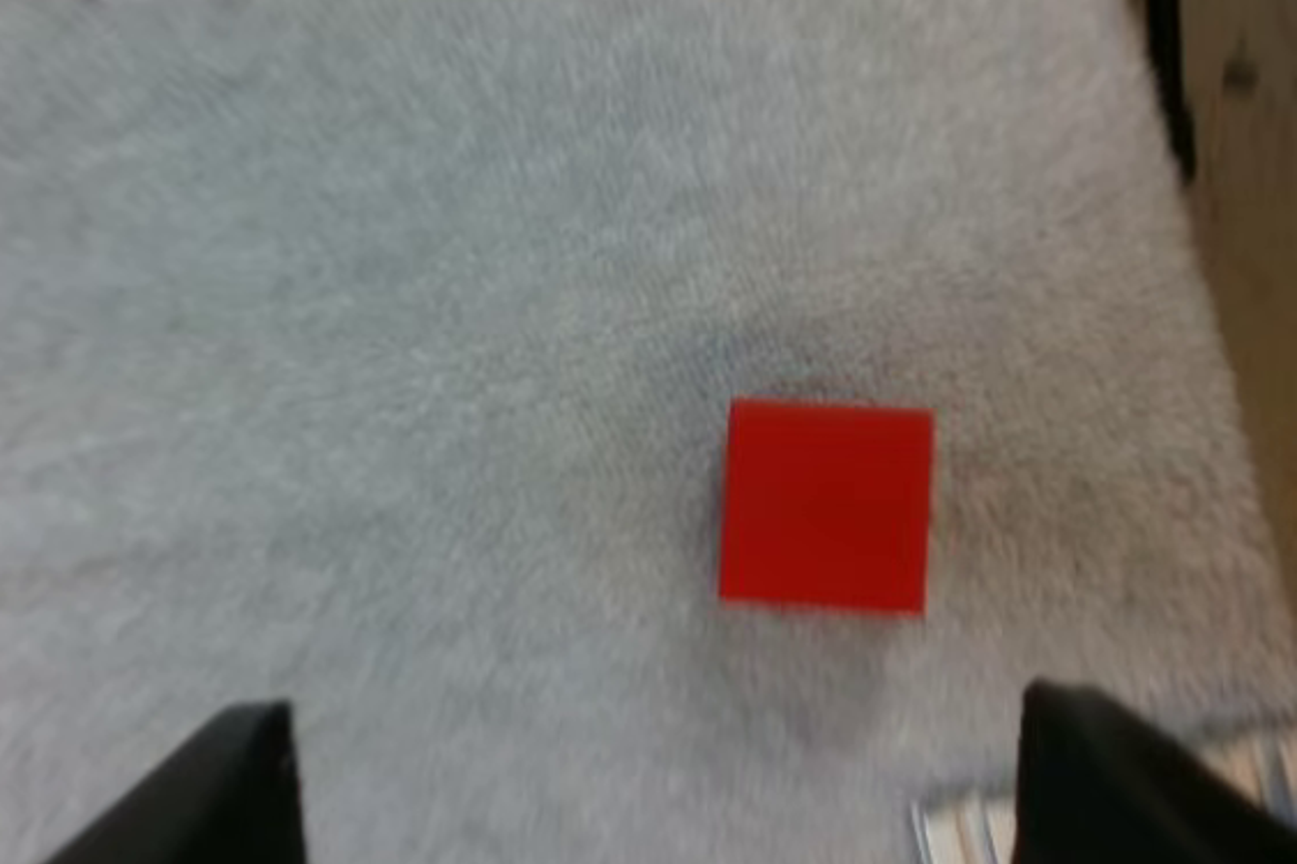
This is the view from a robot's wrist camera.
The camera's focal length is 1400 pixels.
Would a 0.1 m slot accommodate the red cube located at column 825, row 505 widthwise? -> Yes
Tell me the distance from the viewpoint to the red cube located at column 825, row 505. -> The red cube located at column 825, row 505 sits about 0.271 m away.
